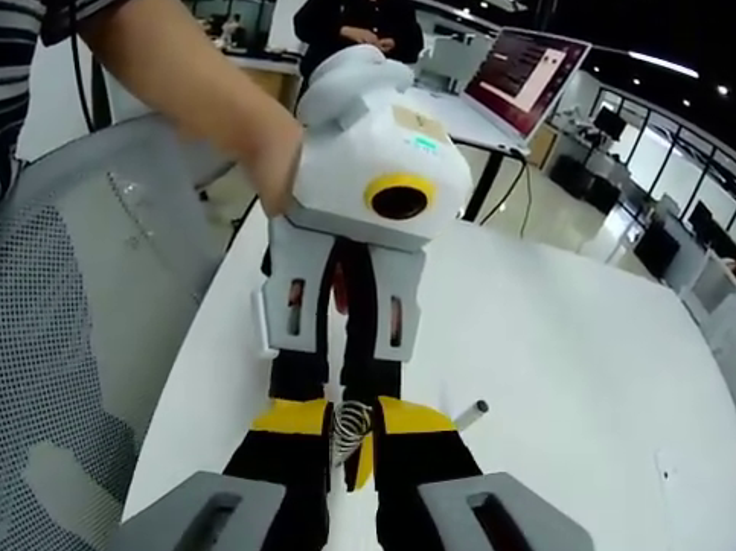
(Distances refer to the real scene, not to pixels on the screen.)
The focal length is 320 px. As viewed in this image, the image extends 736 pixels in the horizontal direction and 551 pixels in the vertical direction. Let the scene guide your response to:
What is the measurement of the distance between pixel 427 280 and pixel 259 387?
242 millimetres

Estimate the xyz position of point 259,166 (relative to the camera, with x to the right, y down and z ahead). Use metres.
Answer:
(-0.067, -0.068, 0.187)

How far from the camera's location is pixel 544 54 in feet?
1.457

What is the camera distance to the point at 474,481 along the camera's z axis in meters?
0.058

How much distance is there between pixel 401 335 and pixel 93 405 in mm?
229

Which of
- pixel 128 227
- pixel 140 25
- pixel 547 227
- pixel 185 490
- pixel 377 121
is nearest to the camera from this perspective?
pixel 185 490

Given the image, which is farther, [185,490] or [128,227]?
[128,227]

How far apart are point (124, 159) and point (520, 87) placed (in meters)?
0.656

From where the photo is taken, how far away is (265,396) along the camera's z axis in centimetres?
23.4

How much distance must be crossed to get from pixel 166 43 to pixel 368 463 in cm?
28.6

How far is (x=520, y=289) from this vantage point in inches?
17.37

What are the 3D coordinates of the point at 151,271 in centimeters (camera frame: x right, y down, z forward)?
(-19.2, -0.2, 24.2)

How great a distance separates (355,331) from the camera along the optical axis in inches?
6.66

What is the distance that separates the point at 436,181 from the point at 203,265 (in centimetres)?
27.3

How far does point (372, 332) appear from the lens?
159mm

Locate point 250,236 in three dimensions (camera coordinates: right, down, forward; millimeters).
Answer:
(-143, -47, 376)

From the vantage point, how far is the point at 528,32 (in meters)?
0.495

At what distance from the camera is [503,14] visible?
145.17 inches

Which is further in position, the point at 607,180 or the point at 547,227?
the point at 607,180

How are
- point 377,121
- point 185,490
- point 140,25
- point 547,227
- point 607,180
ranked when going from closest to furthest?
point 185,490 < point 377,121 < point 140,25 < point 547,227 < point 607,180

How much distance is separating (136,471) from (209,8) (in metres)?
5.684

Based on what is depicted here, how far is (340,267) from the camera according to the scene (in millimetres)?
188

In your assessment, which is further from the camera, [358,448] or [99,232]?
[99,232]
